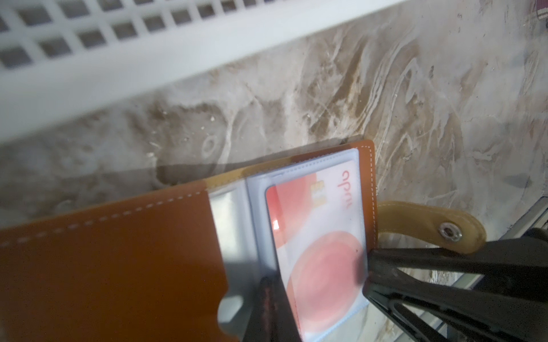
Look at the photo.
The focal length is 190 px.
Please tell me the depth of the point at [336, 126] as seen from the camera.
11.1 cm.

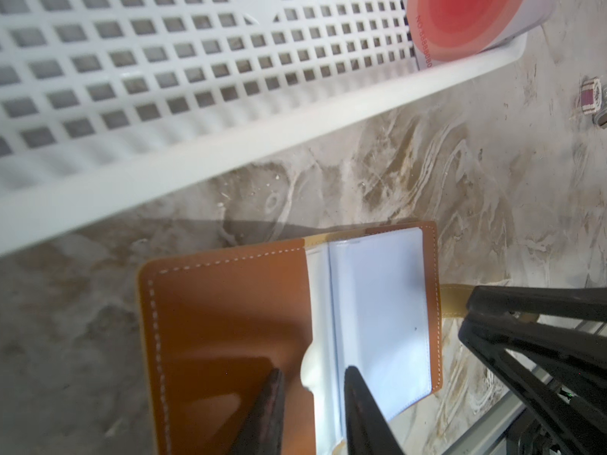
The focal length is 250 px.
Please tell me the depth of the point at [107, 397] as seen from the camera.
8.4 cm.

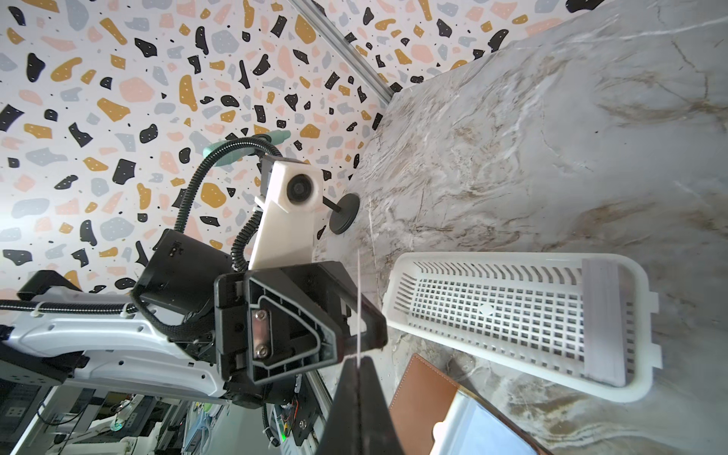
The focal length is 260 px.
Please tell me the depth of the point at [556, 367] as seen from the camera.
24.4 cm.

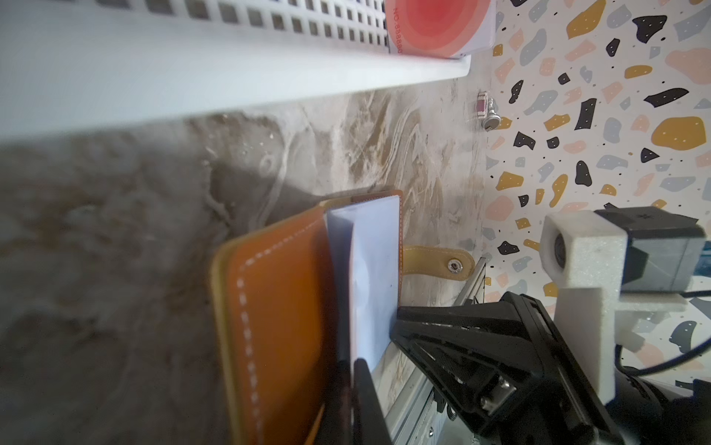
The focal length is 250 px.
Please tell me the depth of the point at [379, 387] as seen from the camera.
18.3 cm.

